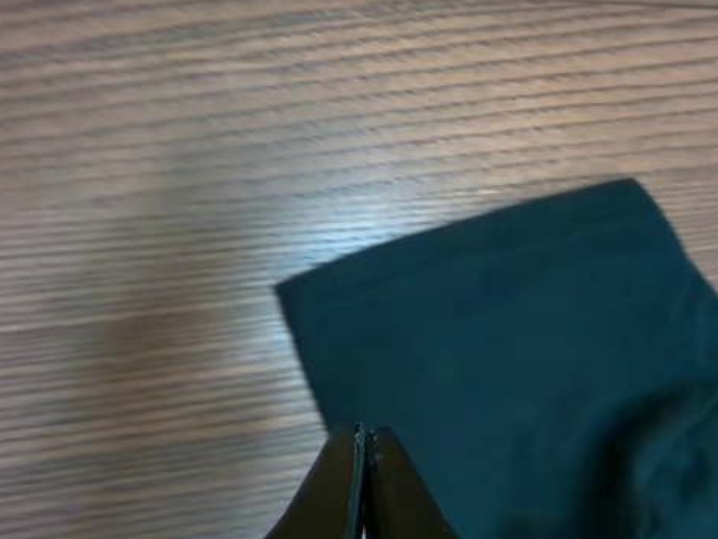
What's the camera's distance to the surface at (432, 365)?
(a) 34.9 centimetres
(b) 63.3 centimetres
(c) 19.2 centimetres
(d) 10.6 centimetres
c
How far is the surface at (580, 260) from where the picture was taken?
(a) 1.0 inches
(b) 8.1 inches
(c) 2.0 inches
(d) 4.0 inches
b
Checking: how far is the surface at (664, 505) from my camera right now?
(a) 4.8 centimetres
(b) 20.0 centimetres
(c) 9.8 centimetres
b
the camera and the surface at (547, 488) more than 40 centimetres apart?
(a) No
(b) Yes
a
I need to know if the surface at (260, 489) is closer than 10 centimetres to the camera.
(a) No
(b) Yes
a
